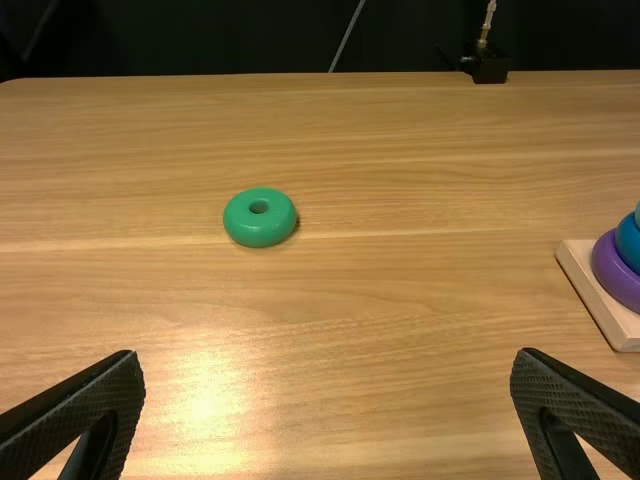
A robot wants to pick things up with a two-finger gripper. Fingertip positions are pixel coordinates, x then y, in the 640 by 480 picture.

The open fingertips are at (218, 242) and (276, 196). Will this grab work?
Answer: Yes

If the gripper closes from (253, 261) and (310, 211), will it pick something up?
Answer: No

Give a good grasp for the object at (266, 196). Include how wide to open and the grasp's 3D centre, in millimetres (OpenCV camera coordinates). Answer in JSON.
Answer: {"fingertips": [[211, 228], [309, 216]], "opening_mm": 79, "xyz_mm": [-50, -12, 317]}

